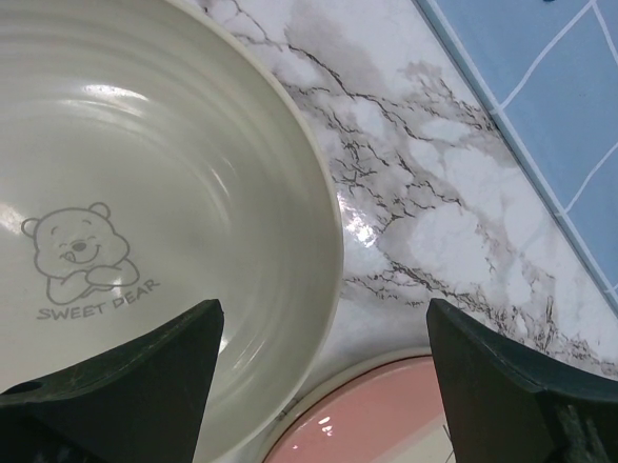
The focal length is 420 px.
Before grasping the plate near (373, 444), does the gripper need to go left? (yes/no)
no
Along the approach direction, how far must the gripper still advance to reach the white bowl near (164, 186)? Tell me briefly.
Approx. 4.6 centimetres.
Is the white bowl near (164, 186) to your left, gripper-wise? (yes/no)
yes
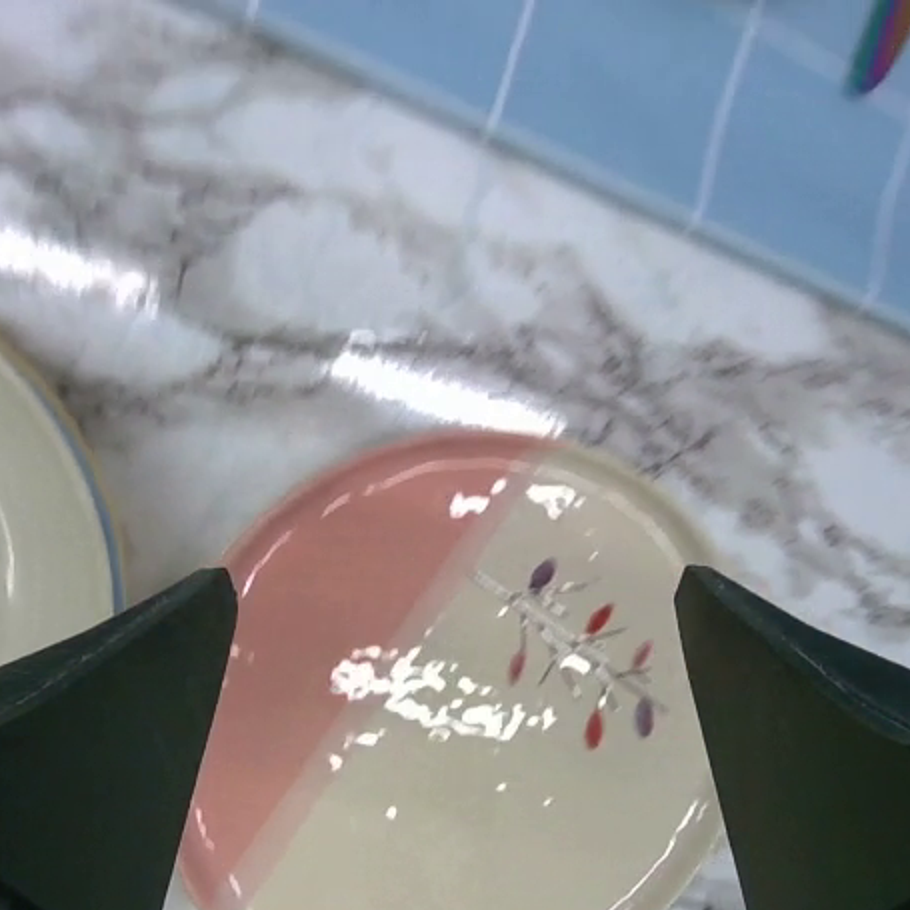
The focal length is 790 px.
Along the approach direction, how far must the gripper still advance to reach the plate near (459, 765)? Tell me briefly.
Approx. 2.1 centimetres.
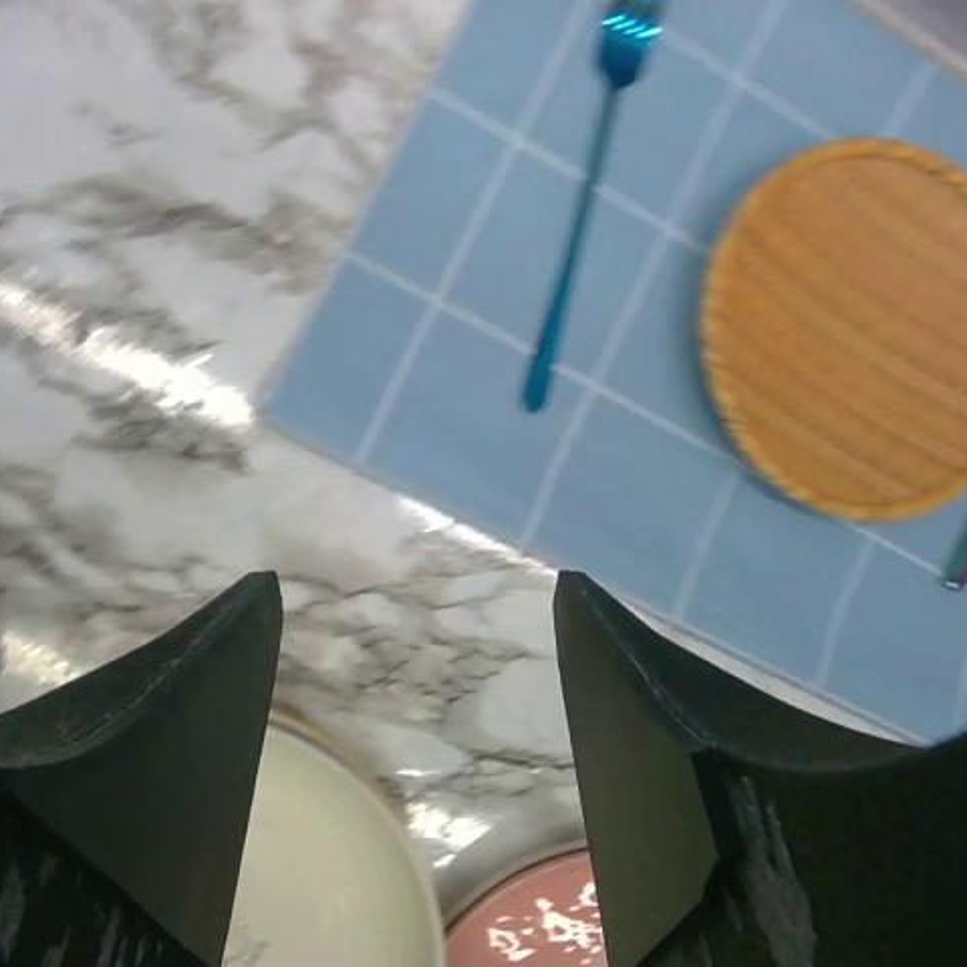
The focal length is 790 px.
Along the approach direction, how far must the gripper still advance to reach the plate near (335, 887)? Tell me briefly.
Approx. 0.9 centimetres.
